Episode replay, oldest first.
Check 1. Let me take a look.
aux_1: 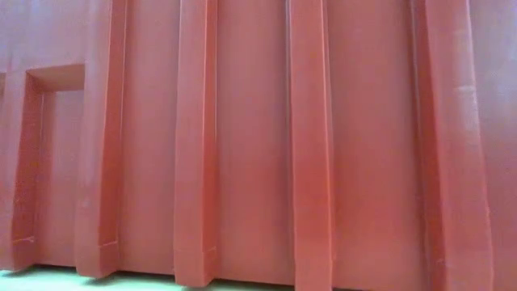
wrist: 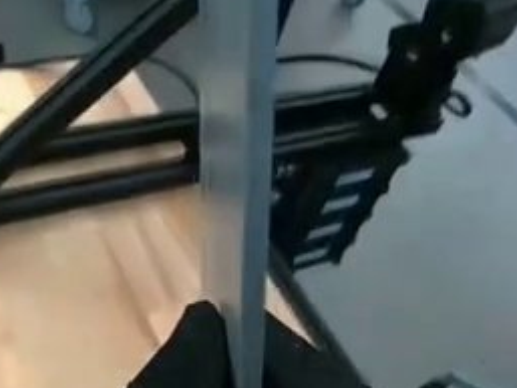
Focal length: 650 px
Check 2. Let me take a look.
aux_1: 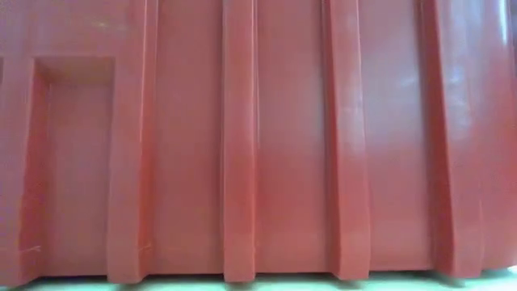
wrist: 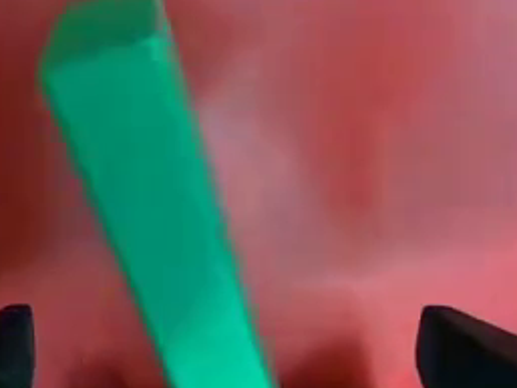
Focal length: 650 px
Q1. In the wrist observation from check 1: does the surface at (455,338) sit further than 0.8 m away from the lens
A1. yes

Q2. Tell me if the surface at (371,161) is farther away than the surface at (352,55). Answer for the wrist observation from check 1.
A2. no

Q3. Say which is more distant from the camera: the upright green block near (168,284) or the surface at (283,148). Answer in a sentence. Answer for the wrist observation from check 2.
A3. My answer is the surface at (283,148).

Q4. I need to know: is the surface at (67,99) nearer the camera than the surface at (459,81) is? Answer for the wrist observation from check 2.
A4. yes

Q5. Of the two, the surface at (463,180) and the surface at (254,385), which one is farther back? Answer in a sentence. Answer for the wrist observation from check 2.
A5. My answer is the surface at (463,180).

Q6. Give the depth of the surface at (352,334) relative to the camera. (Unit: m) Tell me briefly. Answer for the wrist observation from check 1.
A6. 1.6 m.

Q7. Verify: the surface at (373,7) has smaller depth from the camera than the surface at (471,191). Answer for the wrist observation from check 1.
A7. no

